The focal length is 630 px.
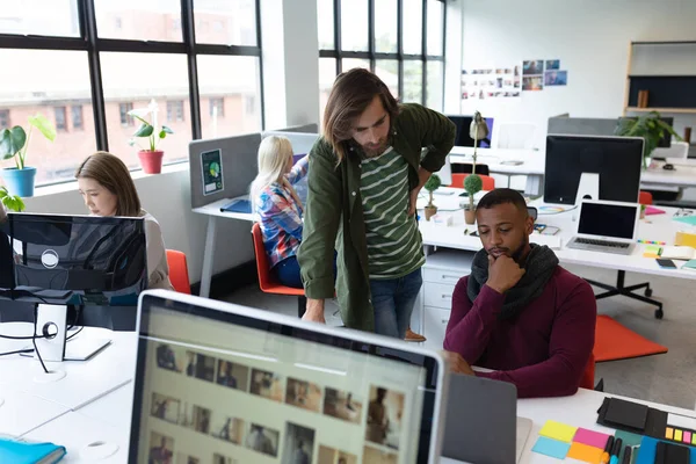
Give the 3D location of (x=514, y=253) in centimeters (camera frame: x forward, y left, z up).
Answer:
(166, -44, -6)

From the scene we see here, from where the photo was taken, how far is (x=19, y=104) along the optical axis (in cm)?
310

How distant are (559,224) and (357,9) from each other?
382cm

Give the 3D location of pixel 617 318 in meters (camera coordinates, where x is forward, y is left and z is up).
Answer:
(3.70, -1.59, -0.51)

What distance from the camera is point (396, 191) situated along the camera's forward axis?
1988 millimetres

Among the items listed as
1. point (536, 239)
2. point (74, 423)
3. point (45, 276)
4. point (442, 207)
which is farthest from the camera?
point (442, 207)

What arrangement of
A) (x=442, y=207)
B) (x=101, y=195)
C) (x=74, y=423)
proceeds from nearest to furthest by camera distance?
(x=74, y=423), (x=101, y=195), (x=442, y=207)

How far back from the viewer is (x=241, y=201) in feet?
13.0

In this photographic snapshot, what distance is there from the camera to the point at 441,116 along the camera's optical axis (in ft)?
7.34

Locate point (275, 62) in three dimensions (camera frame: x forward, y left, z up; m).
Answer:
(4.60, 0.53, 1.25)

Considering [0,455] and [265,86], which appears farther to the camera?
[265,86]

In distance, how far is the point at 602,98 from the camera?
7.59 metres

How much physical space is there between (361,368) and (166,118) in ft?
11.7

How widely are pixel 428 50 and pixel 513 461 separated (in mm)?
7310

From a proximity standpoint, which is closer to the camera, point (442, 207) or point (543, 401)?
point (543, 401)

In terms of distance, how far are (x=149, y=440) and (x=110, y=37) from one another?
3.16 metres

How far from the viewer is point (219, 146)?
13.1 feet

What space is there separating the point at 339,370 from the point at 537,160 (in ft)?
15.5

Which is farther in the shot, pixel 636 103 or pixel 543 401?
pixel 636 103

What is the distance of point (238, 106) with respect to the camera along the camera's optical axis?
458cm

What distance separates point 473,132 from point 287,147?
3.18 ft

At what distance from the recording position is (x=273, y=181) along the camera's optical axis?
10.7 ft

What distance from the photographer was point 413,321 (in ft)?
9.61
